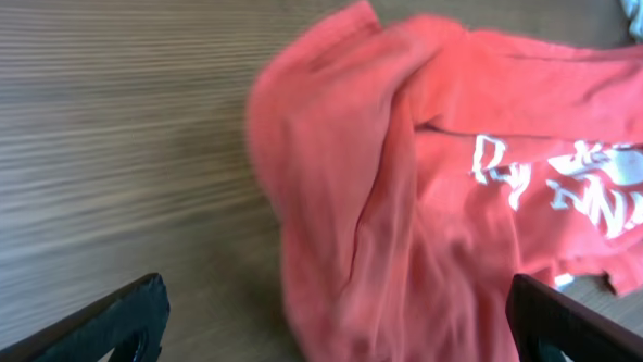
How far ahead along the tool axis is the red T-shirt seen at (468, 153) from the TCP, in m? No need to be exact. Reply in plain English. Along the gripper's pointing direction, the red T-shirt seen at (468, 153) lies ahead of the fingertips by 0.14 meters.
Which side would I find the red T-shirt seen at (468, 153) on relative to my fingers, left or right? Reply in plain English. To line up with the red T-shirt seen at (468, 153), the gripper must shift right.
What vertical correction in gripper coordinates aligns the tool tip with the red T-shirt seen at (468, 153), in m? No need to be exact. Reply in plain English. In the tool frame, the vertical correction needed to align with the red T-shirt seen at (468, 153) is 0.02 meters down.
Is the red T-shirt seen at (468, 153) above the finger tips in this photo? Yes.
